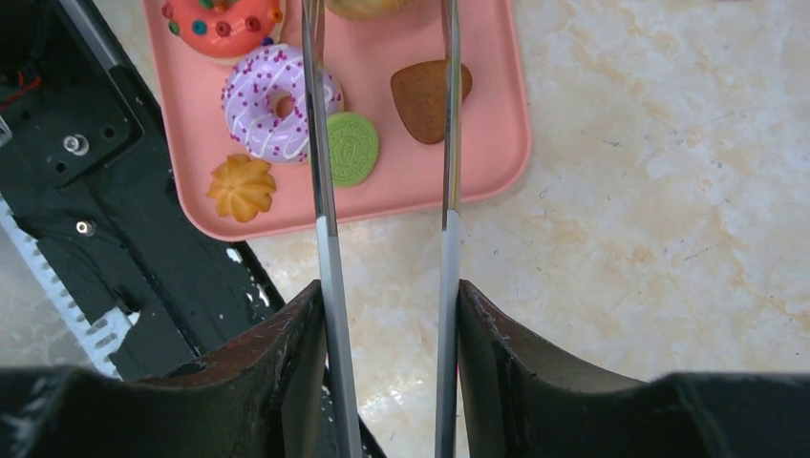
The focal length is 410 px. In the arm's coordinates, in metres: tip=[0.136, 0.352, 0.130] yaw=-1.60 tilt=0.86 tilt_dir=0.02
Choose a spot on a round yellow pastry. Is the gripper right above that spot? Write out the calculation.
Round yellow pastry: at (243, 185)
Where the gripper would land: (407, 262)
Error right in the image ~ -0.101 m
Error up in the image ~ 0.047 m
Image right, in the arm's axes = (cos(yaw), sin(yaw)) = (cos(-1.60), sin(-1.60)) = (-0.029, -1.000)
Image up, in the arm's axes = (-sin(yaw), cos(yaw)) = (1.000, -0.029)
Move = error right * image right + error up * image up = -0.101 * (-0.029, -1.000) + 0.047 * (1.000, -0.029) = (0.050, 0.100) m
Goal = tip + move = (0.136, 0.352) + (0.050, 0.100) = (0.186, 0.452) m
Length of the move = sqrt(0.050**2 + 0.100**2) = 0.112 m
Lined up (within 0.02 m)? 0.112 >= 0.02, so no
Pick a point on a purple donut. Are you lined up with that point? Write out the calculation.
Purple donut: at (266, 78)
Where the gripper would land: (407, 262)
Error right in the image ~ -0.078 m
Error up in the image ~ 0.105 m
Image right, in the arm's axes = (cos(yaw), sin(yaw)) = (cos(-1.60), sin(-1.60)) = (-0.029, -1.000)
Image up, in the arm's axes = (-sin(yaw), cos(yaw)) = (1.000, -0.029)
Move = error right * image right + error up * image up = -0.078 * (-0.029, -1.000) + 0.105 * (1.000, -0.029) = (0.107, 0.075) m
Goal = tip + move = (0.136, 0.352) + (0.107, 0.075) = (0.243, 0.427) m
Length of the move = sqrt(0.107**2 + 0.075**2) = 0.131 m
Lined up (within 0.02 m)? 0.131 >= 0.02, so no
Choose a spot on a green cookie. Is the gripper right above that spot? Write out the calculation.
Green cookie: at (352, 133)
Where the gripper would land: (407, 262)
Error right in the image ~ -0.030 m
Error up in the image ~ 0.076 m
Image right, in the arm's axes = (cos(yaw), sin(yaw)) = (cos(-1.60), sin(-1.60)) = (-0.029, -1.000)
Image up, in the arm's axes = (-sin(yaw), cos(yaw)) = (1.000, -0.029)
Move = error right * image right + error up * image up = -0.030 * (-0.029, -1.000) + 0.076 * (1.000, -0.029) = (0.077, 0.028) m
Goal = tip + move = (0.136, 0.352) + (0.077, 0.028) = (0.213, 0.380) m
Length of the move = sqrt(0.077**2 + 0.028**2) = 0.082 m
Lined up (within 0.02 m)? 0.082 >= 0.02, so no
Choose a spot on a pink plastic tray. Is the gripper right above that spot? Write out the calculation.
Pink plastic tray: at (373, 48)
Where the gripper would land: (407, 262)
Error right in the image ~ -0.022 m
Error up in the image ~ 0.133 m
Image right, in the arm's axes = (cos(yaw), sin(yaw)) = (cos(-1.60), sin(-1.60)) = (-0.029, -1.000)
Image up, in the arm's axes = (-sin(yaw), cos(yaw)) = (1.000, -0.029)
Move = error right * image right + error up * image up = -0.022 * (-0.029, -1.000) + 0.133 * (1.000, -0.029) = (0.134, 0.018) m
Goal = tip + move = (0.136, 0.352) + (0.134, 0.018) = (0.270, 0.370) m
Length of the move = sqrt(0.134**2 + 0.018**2) = 0.135 m
Lined up (within 0.02 m)? 0.135 >= 0.02, so no
